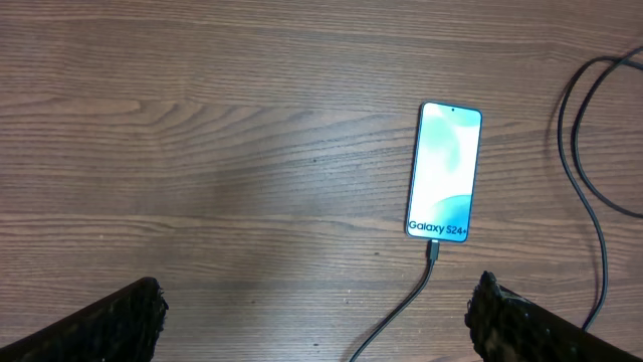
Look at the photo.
camera depth of the phone seen at (440, 195):
0.38 meters
the phone seen at (440, 195) lateral displacement:
right by 0.14 meters
